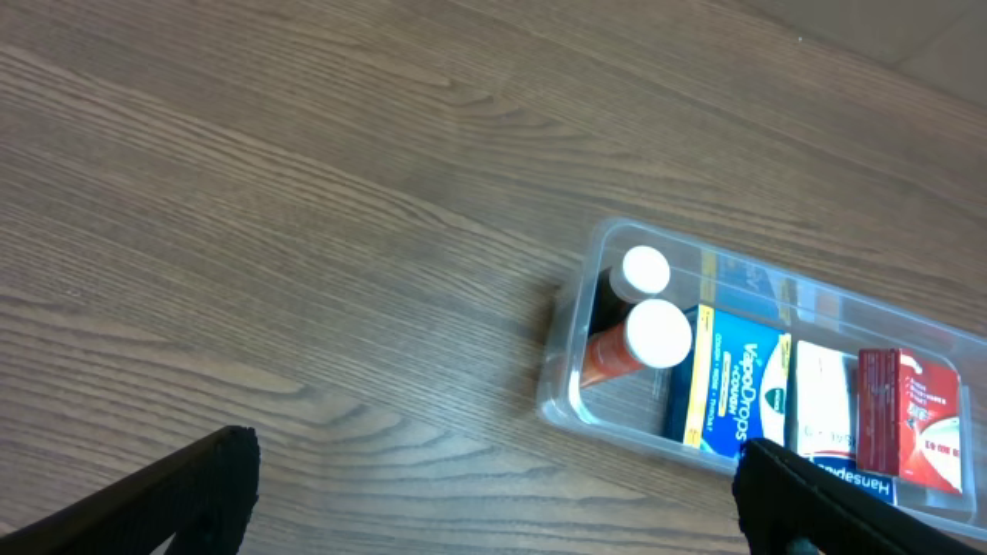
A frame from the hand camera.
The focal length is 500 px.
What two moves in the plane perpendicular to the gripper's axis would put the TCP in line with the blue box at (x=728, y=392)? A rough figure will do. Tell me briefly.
It's 7 inches to the right and 6 inches down.
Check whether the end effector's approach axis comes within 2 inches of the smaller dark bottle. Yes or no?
no
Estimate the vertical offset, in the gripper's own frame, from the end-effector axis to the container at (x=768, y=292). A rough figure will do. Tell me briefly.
Shift 3 inches down.
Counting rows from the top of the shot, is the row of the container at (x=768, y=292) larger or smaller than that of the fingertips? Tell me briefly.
The row number is smaller for the container at (x=768, y=292).
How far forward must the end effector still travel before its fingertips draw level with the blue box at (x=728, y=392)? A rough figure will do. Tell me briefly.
Roughly 9 inches ahead of the tips.
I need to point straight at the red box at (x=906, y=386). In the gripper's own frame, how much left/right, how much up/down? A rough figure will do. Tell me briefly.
Move 11 inches to the right and 6 inches down.
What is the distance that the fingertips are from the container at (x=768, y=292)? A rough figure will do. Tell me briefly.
The gap is 12 inches.
